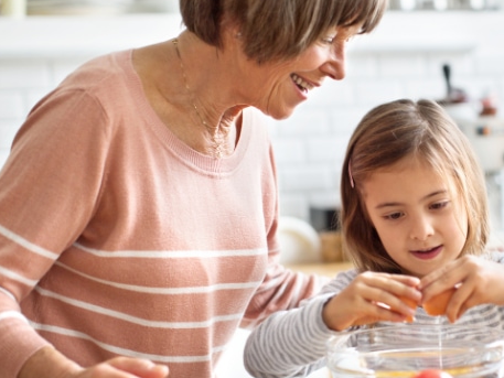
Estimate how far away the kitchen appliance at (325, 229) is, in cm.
376.6
